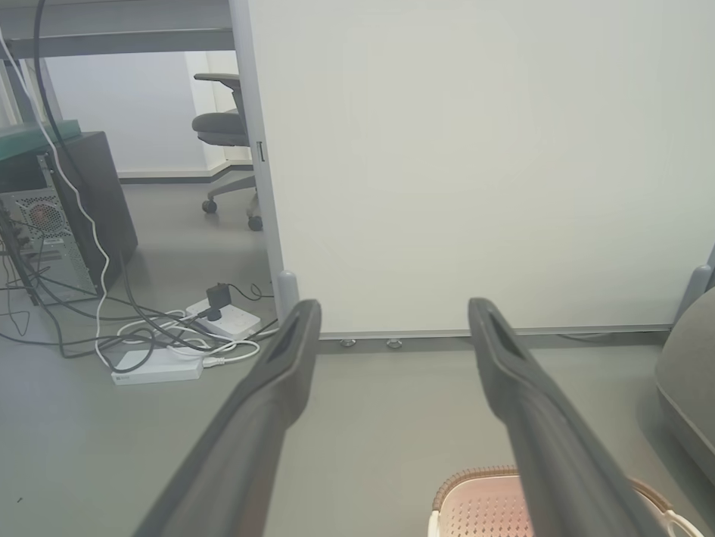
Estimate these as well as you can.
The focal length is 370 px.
Please tell me whether the point at (92, 139) or the office chair located at (223, 131) is farther from the camera.
Answer:
The office chair located at (223, 131).
For this image, determine the depth of the point at (211, 351).
Answer:
946 mm.
In three-dimensional space, how far apart are the point at (4, 456) and the office chair located at (223, 131)?
Answer:
1465 mm.
